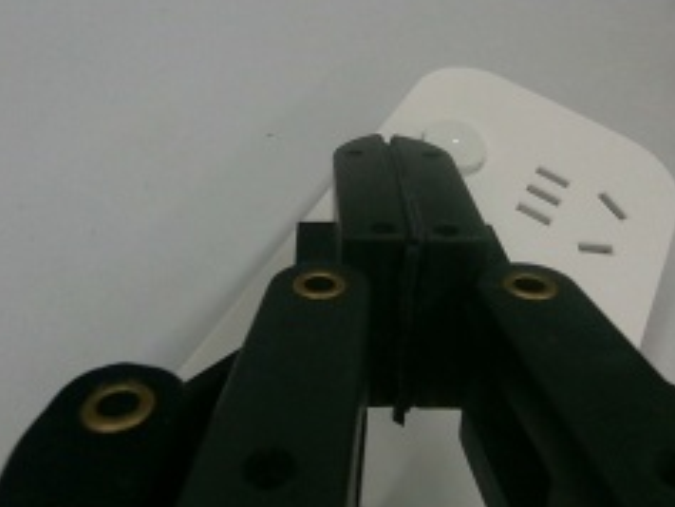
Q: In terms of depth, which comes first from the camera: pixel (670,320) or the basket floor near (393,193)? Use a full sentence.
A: The camera can't see the basket floor from here.
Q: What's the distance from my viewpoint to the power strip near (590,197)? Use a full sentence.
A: Along the camera's viewing axis, the power strip near (590,197) is 13.7 cm out.
